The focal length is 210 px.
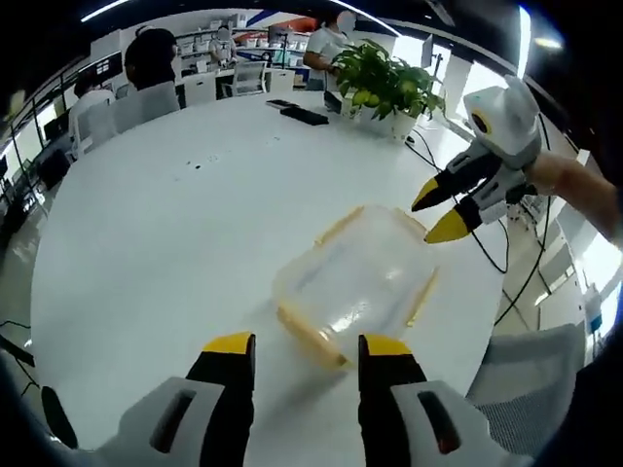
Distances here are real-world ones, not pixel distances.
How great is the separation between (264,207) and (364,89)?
0.50 meters

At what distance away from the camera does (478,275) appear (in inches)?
11.19

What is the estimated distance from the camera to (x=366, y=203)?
34.5cm

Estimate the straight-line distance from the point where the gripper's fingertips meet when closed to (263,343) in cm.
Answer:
8.8

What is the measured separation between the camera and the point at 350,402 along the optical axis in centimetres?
15.4

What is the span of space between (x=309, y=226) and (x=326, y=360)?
17.9cm

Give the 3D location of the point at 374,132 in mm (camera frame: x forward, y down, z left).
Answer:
(599, -365, -223)

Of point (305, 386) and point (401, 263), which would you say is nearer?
point (305, 386)

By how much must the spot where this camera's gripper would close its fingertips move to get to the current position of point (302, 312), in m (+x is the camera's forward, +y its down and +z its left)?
(0.086, 0.026, 0.004)

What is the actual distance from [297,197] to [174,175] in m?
0.25

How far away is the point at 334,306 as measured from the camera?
22.0 centimetres

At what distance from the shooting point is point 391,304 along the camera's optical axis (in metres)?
0.23

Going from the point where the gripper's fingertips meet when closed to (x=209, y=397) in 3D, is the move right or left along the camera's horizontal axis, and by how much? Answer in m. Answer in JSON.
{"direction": "left", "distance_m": 0.030}

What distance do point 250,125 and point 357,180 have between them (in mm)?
354

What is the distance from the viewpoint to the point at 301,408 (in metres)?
0.15

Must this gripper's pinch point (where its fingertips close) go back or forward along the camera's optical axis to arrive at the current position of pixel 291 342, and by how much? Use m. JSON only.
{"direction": "forward", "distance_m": 0.064}

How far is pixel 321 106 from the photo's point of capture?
74.0cm

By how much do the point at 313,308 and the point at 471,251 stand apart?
34.7cm

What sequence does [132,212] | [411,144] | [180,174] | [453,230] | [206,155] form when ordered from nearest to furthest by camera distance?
[453,230] < [132,212] < [180,174] < [206,155] < [411,144]

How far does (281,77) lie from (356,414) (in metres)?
3.61

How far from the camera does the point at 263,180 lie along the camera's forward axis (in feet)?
1.12

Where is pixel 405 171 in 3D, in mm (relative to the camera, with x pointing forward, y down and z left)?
(464, -178, -249)

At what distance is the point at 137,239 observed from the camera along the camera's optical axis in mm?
227

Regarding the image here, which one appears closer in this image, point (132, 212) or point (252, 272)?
point (252, 272)

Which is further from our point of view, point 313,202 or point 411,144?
point 411,144

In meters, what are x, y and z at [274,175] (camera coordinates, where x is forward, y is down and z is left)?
(0.356, -0.119, 0.061)

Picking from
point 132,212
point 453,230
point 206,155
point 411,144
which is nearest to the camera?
point 453,230
